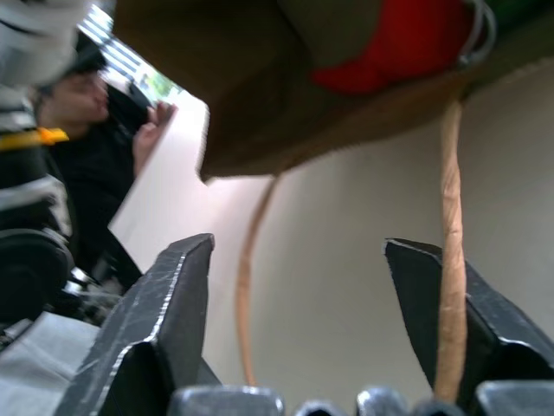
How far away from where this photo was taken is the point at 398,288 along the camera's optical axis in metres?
0.095

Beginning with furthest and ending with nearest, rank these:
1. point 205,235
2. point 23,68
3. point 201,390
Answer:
point 23,68 → point 205,235 → point 201,390

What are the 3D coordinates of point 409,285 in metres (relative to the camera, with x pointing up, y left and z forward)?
(-0.020, -0.036, 0.089)

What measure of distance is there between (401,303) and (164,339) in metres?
0.064

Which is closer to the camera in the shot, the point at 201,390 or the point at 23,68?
the point at 201,390

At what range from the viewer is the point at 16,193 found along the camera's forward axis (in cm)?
23.5

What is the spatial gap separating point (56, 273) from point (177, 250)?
0.716ft

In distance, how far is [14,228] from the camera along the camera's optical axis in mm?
232

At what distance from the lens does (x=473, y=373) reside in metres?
0.062

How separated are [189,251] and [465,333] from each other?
2.34 inches

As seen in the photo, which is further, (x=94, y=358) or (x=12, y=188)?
(x=12, y=188)

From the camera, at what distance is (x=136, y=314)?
0.062 m

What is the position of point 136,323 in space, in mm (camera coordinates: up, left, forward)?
(-20, 24, 60)

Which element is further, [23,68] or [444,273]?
[23,68]

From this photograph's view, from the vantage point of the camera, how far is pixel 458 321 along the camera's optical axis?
0.209ft

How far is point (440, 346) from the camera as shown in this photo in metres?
0.065

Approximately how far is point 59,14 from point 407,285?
239 millimetres

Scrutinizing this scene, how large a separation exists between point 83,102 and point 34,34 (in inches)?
30.20

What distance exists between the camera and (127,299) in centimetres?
6.5

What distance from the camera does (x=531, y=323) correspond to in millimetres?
61

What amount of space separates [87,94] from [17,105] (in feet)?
2.388

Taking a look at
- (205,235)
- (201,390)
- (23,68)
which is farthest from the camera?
(23,68)

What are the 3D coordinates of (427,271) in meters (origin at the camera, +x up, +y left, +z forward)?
(-0.015, -0.035, 0.078)
